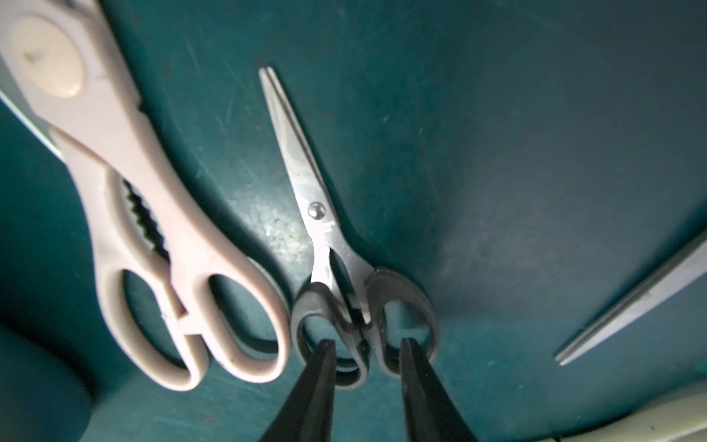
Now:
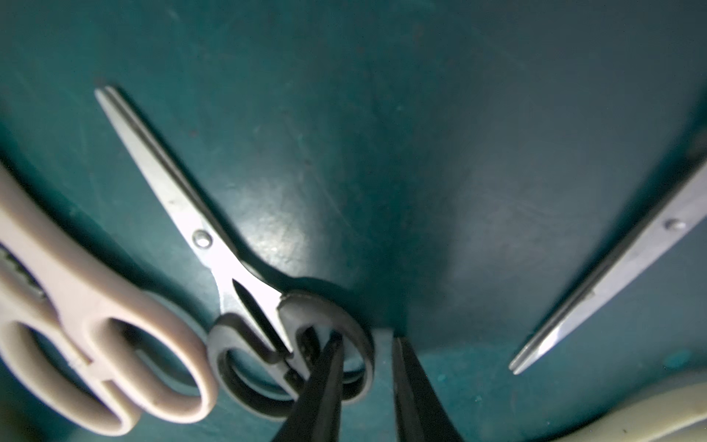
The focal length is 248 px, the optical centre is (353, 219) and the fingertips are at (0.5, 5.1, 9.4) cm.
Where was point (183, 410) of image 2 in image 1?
[255, 370]
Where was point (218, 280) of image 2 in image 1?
[315, 250]
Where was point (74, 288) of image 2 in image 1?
[194, 243]
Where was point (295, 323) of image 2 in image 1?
[379, 296]
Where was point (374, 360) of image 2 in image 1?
[438, 339]
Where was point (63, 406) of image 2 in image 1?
[138, 357]
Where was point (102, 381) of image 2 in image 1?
[186, 334]
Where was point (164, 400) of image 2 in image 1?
[239, 359]
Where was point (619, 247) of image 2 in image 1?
[677, 256]
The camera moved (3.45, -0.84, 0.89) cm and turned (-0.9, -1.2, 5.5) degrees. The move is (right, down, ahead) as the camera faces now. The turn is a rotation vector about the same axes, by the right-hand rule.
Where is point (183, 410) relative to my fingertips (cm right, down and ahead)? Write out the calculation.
In image 1: (255, 370)
Lens distortion: small
With the camera's turn undone = (255, 370) rotated by (0.9, 1.2, -5.5) degrees = (276, 372)
Disparity in x = 276 - 183 = 93 px
Pixels from centre = 276 - 353 = -77 px
Depth = (focal length * move right - pixels from centre * move ahead) / disparity = (248 * 3.45 - (-77) * 0.89) / 93 = (855.6 - (-68.53)) / 93 = 924.13 / 93 = 9.9 cm
Right of the camera: about -6.9 cm
Down from the camera: about 7.2 cm
From the fingertips = (right, down, depth) - fingertips = (-6.9, 7.2, 9.9) - (0.5, 5.1, 9.4) = (-7.4, 2.1, 0.5) cm
If I closed now, would that point be between the fingertips? no
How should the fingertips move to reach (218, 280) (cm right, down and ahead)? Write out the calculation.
In image 1: (315, 250)
Lens distortion: small
With the camera's turn undone = (315, 250) rotated by (0.9, 1.2, -5.5) degrees = (323, 249)
Disparity in x = 323 - 218 = 105 px
Pixels from centre = 323 - 353 = -30 px
Depth = (focal length * move right - pixels from centre * move ahead) / disparity = (248 * 3.45 - (-30) * 0.89) / 105 = (855.6 - (-26.7)) / 105 = 882.3 / 105 = 8.4 cm
Right of the camera: about -4.6 cm
Down from the camera: about 1.9 cm
From the fingertips = (right, down, depth) - fingertips = (-4.6, 1.9, 8.4) - (0.5, 5.1, 9.4) = (-5.1, -3.2, -1.0) cm
If I closed now, would that point be between the fingertips? no
